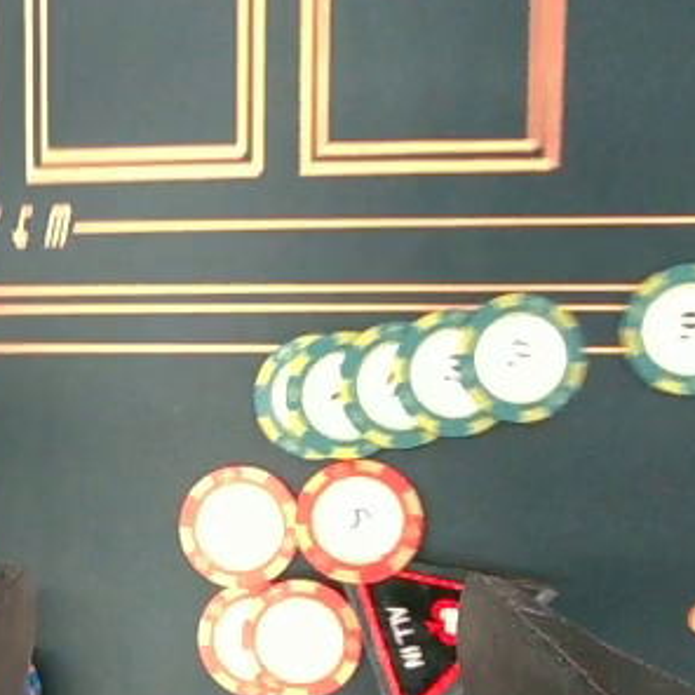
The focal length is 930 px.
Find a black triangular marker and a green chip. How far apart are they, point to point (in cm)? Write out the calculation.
Black triangular marker: at (412, 611), depth: about 29.5 cm
Green chip: at (693, 325), depth: about 28.1 cm
Gap in the image plane: about 12.3 cm
Depth gap = 29.5 - 28.1 = 1.4 cm
Straight-line distance = sqrt(gap in the image plane^2 + depth gap^2) = sqrt(12.3^2 + 1.4^2) = 12.4 cm
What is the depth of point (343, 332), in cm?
29.0
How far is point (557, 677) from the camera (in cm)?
10.1
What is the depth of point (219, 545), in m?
0.30
